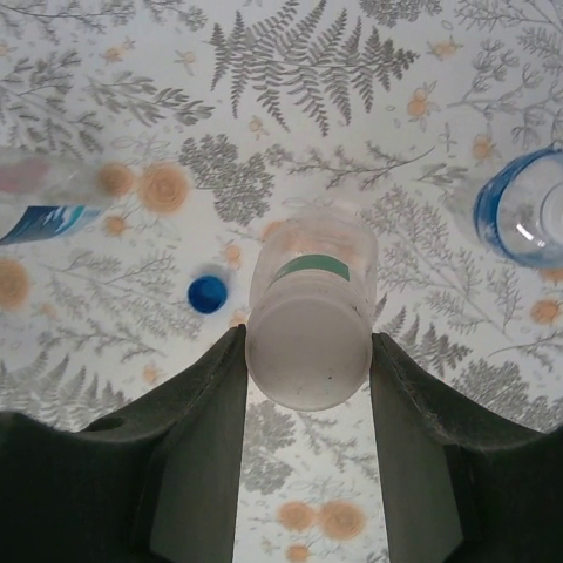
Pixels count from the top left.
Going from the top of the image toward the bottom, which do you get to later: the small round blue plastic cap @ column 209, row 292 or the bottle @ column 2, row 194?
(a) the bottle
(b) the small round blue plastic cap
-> b
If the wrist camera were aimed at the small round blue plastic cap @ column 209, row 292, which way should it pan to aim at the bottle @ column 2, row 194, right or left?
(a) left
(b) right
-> a
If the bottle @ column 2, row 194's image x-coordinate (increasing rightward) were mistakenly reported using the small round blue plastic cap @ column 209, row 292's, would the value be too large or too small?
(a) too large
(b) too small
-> a
